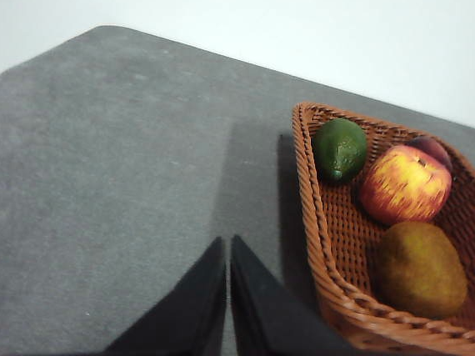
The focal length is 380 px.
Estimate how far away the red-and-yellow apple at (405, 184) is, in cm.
34.7
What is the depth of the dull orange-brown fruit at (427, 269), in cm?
27.1
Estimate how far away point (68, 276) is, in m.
0.24
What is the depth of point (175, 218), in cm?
30.7
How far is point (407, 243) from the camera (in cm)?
27.0
